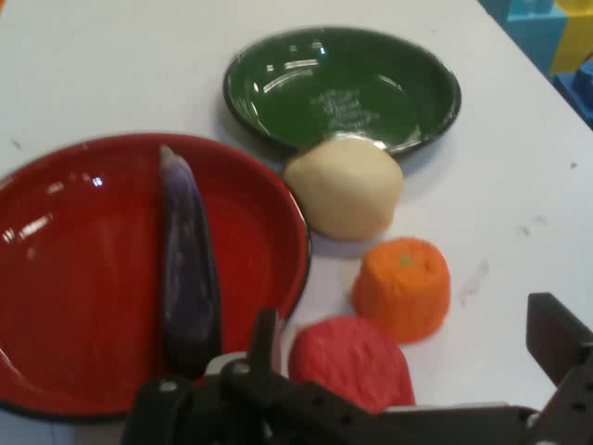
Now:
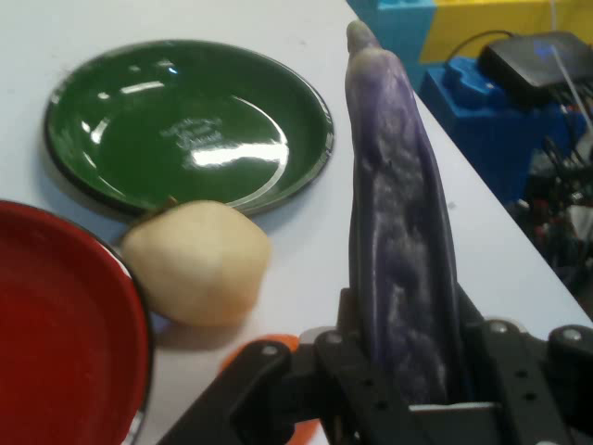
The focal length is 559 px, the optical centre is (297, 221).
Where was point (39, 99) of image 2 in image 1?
[217, 72]
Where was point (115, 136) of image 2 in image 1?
[276, 99]
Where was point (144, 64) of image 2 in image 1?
[301, 45]
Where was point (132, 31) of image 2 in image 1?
[289, 22]
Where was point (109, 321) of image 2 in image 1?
[273, 224]
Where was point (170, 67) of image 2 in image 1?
[321, 48]
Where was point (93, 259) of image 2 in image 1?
[262, 178]
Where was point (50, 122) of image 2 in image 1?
[228, 83]
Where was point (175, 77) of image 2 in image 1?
[325, 57]
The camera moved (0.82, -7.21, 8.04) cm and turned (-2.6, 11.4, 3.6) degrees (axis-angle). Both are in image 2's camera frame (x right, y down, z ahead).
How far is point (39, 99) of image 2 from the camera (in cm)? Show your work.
Same point in image 1: (217, 72)
Lens distortion: small
With the camera's turn undone = (217, 72) rotated by (2.6, -11.4, -3.6) degrees = (86, 45)
Parallax in y = 45 - 99 = -54 px
Pixels from centre = 45 - 221 = -176 px
Depth = (focal length · move down - pixels from centre · move ahead) / parallax = (559 · (-7.21) - (-176) · 8.04) / (-54) = (-4030.39 - (-1415.04)) / (-54) = -2615.35 / (-54) = 48.4 cm
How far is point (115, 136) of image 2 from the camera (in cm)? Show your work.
Same point in image 1: (276, 99)
Lens distortion: small
With the camera's turn undone = (276, 99) rotated by (2.6, -11.4, -3.6) degrees = (153, 73)
Parallax in y = 73 - 136 = -63 px
Pixels from centre = 73 - 221 = -148 px
Depth = (focal length · move down - pixels from centre · move ahead) / parallax = (559 · (-7.21) - (-148) · 8.04) / (-63) = (-4030.39 - (-1189.92)) / (-63) = -2840.47 / (-63) = 45.1 cm
